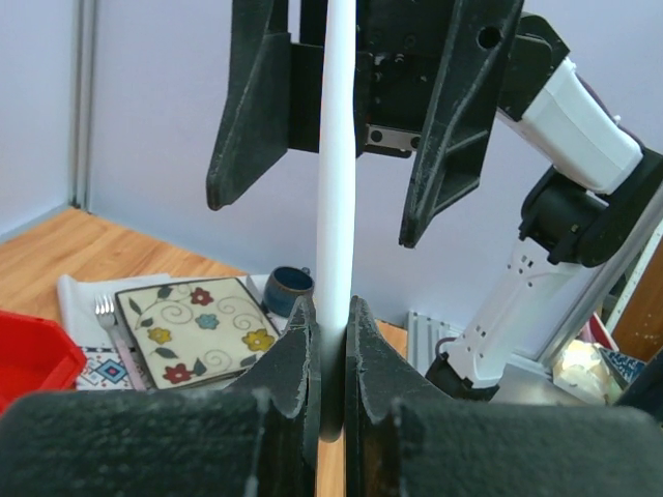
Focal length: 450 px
In terms of distance from the camera, does the surface at (571, 209) exceed the surface at (509, 237)? (Y/N)
=> N
Distance between the surface at (232, 272) and the surface at (571, 209) please
=> Estimated: 60.3 cm.
how far apart the surface at (509, 237) and the surface at (126, 70)
=> Straight line: 76.1 cm.
Could you estimate how far the surface at (126, 70) is from the camera?
=> 81.1 cm, roughly.
what is distance of the surface at (232, 272) to the camera
=> I'd estimate 86.2 cm.
